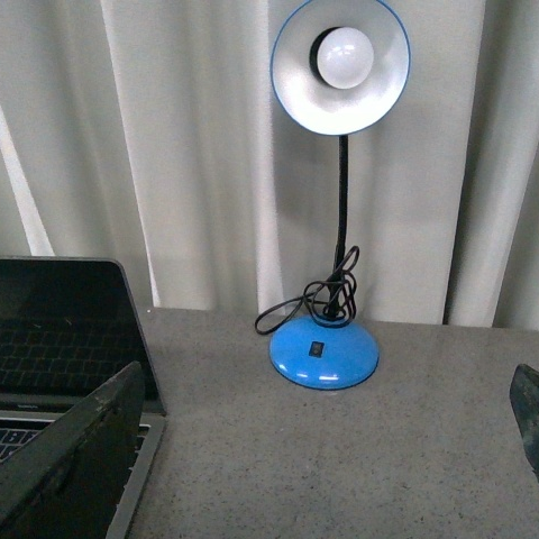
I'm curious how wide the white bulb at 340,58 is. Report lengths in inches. 1.9 in
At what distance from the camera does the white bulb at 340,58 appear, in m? 0.372 m
